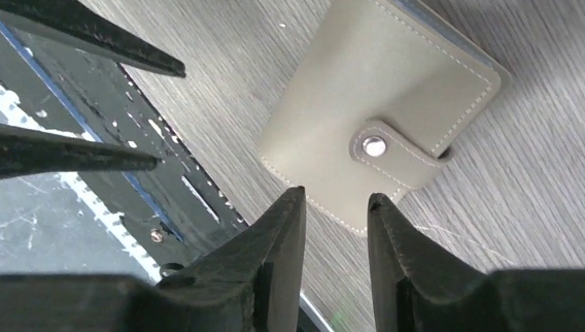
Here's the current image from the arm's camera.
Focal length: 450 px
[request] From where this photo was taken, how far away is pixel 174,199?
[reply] 31.4 cm
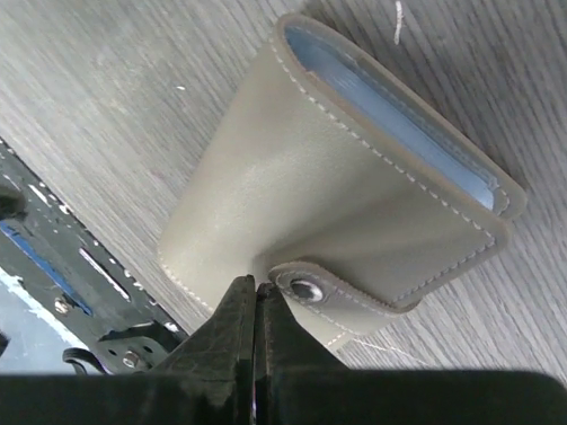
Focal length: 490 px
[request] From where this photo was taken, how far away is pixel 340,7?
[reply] 11.8 cm
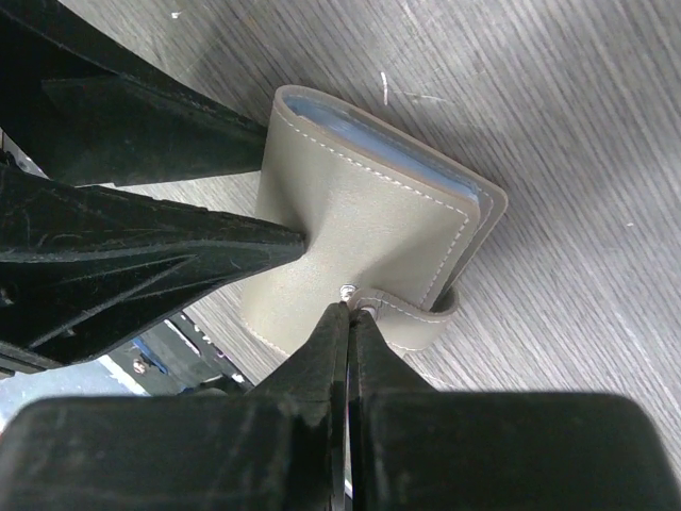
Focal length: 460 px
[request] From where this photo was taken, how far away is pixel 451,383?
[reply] 20.4 cm
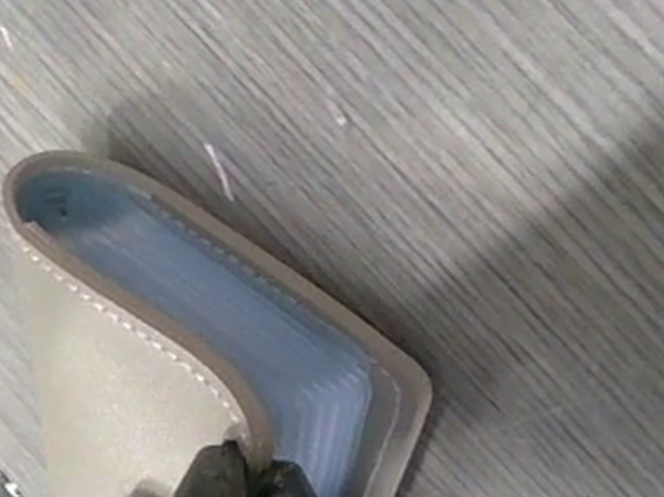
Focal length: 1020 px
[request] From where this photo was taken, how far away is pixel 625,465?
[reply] 13.9 cm
